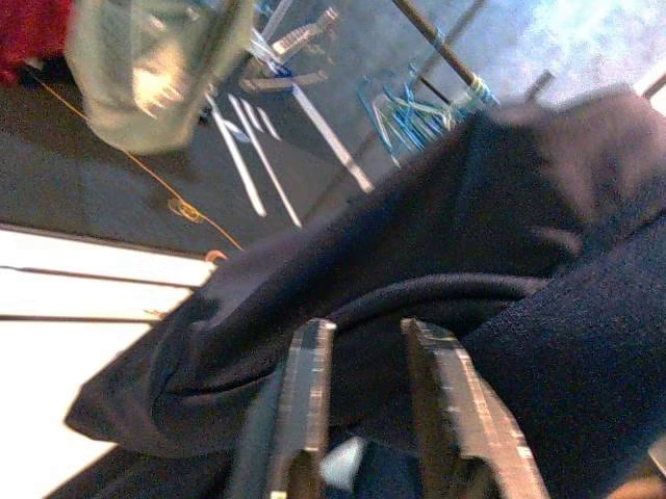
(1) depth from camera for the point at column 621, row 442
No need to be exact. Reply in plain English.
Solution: Maybe 81 mm.
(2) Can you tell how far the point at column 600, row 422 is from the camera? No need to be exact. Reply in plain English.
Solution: The point at column 600, row 422 sits about 82 mm away.
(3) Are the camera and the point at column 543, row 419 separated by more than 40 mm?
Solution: yep
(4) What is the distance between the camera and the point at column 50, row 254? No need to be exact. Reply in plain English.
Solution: 920 mm from the camera.
